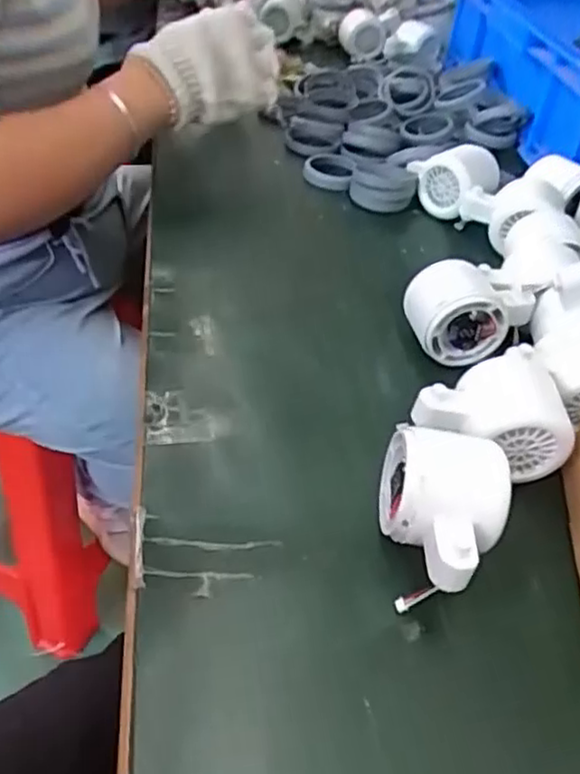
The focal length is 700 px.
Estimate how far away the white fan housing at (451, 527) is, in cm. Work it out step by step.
Edge pixels: (402, 424), (402, 613)
Physical span ≈ 9.4 cm
Apparent span = 613 - 424 = 189 px
Distance from the camera = focal length × physical span / apparent span = 700 × 9.4 / 189 = 34.8 cm
